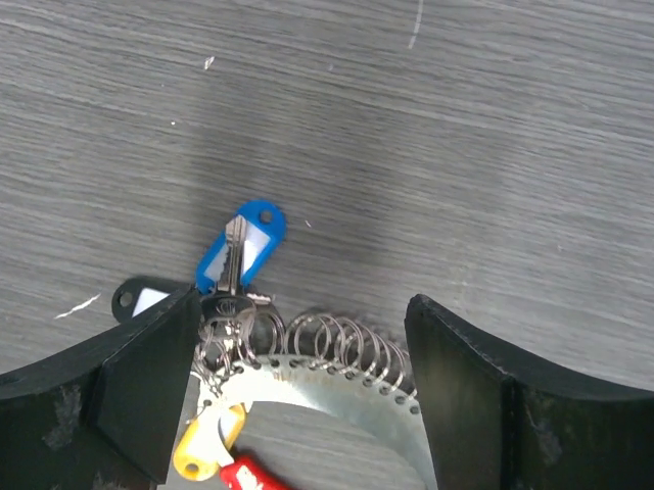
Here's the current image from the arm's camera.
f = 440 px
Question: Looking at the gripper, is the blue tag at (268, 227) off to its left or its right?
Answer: left

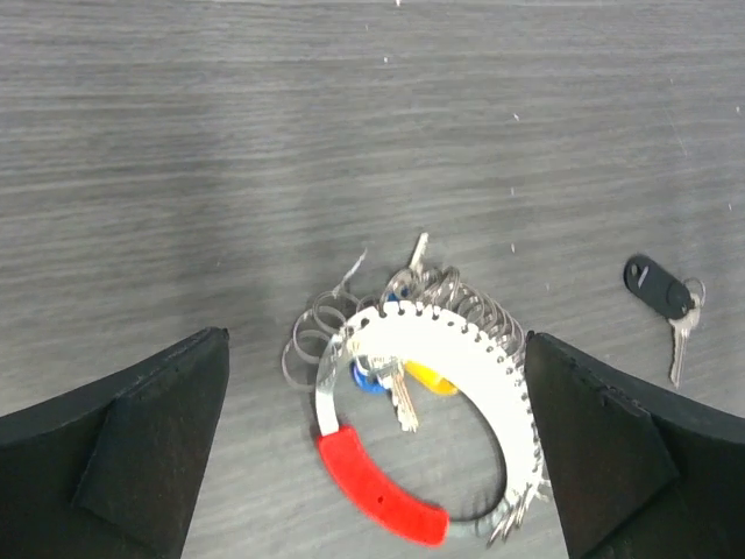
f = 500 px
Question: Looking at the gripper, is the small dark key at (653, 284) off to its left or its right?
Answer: right

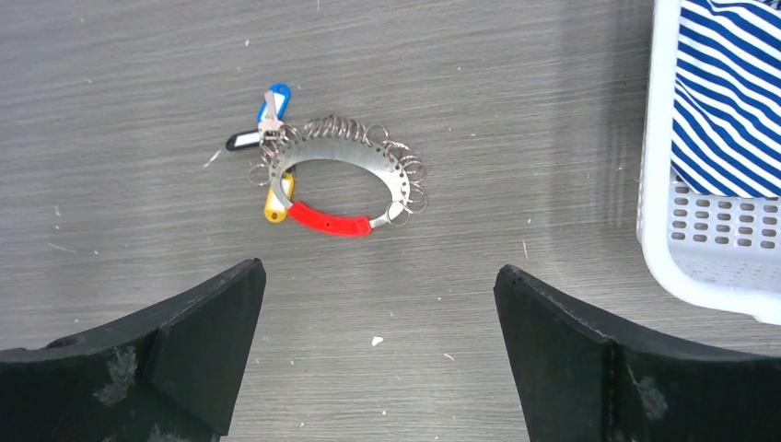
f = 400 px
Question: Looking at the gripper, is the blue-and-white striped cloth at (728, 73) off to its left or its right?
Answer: right

